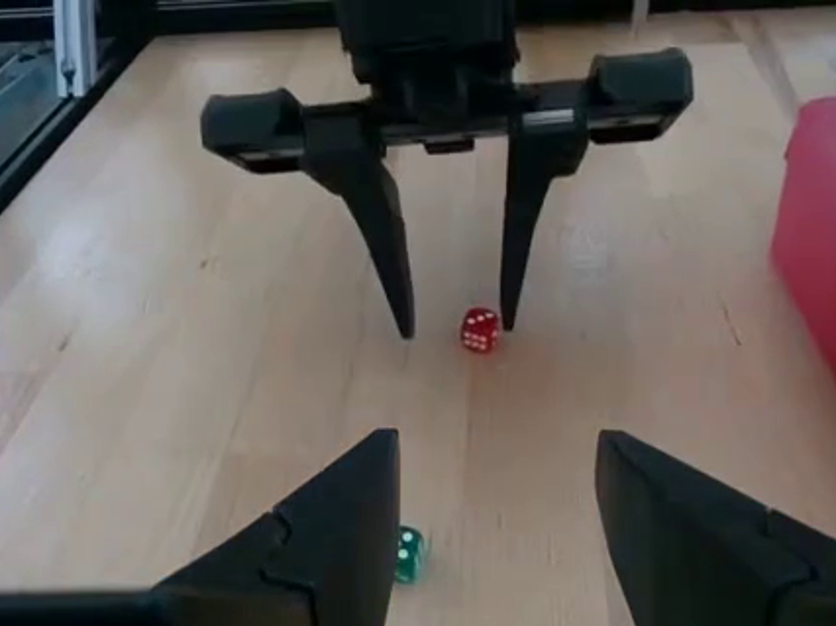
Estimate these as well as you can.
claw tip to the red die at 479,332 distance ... 16.6 cm.
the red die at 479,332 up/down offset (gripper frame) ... 3.4 cm down.
